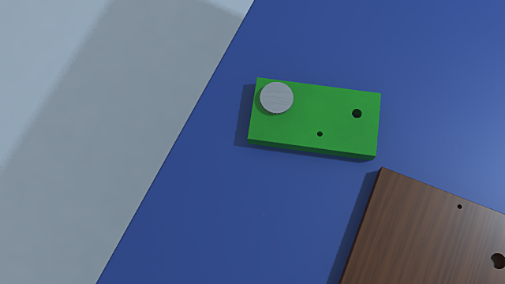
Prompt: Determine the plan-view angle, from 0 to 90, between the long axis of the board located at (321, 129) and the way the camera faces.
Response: approximately 79°

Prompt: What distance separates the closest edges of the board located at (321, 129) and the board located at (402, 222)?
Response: approximately 0.5 inches

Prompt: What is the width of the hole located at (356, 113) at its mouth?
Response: approximately 0.4 inches

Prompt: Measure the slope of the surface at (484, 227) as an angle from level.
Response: approximately 0°

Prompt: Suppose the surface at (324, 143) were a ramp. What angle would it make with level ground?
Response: approximately 1°

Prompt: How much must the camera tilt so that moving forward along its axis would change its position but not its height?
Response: approximately 74°

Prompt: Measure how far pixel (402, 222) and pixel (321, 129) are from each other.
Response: approximately 4.9 inches

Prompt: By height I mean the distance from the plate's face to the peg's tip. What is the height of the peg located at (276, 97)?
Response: approximately 0.3 inches

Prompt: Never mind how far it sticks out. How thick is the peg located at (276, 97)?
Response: approximately 1.4 inches

